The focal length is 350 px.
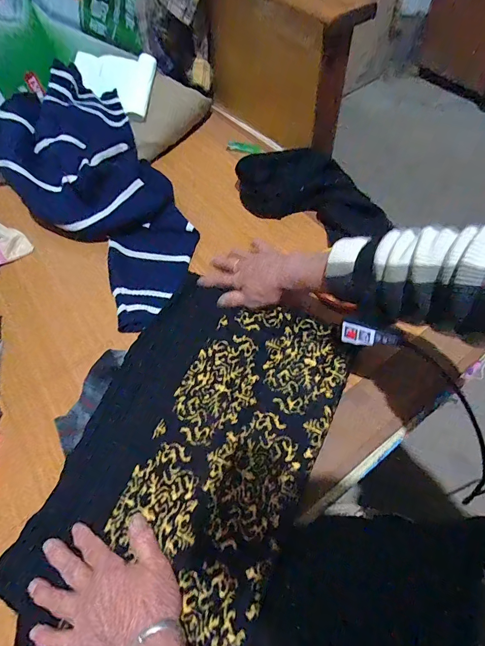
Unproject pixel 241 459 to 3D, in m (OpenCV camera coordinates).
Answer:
(-0.001, 0.153, 0.381)

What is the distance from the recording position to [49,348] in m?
0.522

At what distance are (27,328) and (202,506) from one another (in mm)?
389

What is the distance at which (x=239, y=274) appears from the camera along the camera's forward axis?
1.698 feet

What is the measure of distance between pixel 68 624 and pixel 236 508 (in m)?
0.186

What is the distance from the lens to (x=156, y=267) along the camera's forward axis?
58.8 cm

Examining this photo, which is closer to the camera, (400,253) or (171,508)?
(400,253)

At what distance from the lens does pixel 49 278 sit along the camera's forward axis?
0.599 meters

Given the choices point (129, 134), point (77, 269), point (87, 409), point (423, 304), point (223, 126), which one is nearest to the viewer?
point (423, 304)

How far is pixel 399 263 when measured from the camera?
0.313 m

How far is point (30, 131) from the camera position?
0.684 metres

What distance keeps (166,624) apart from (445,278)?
37.7cm

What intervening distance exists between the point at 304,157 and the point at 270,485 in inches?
21.79

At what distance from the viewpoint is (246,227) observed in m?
0.632

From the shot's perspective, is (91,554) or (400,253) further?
(91,554)

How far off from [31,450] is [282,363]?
342 millimetres

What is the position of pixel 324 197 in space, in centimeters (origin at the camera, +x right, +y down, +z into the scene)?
(15.0, -22.6, 63.8)

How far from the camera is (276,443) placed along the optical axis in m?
0.387

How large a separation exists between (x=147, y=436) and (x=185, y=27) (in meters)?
0.782

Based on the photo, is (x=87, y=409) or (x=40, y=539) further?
(x=87, y=409)

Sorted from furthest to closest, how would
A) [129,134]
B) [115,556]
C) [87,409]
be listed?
1. [129,134]
2. [87,409]
3. [115,556]

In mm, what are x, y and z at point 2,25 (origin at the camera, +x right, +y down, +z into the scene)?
(-446, -552, 690)

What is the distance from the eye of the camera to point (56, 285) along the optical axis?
58.8cm
